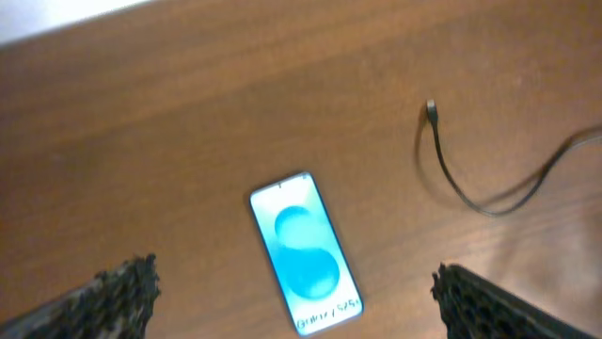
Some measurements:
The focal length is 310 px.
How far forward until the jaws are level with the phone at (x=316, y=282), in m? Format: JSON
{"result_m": 0.165}

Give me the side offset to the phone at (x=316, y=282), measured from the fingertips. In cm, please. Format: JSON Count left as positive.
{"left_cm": -1.6}

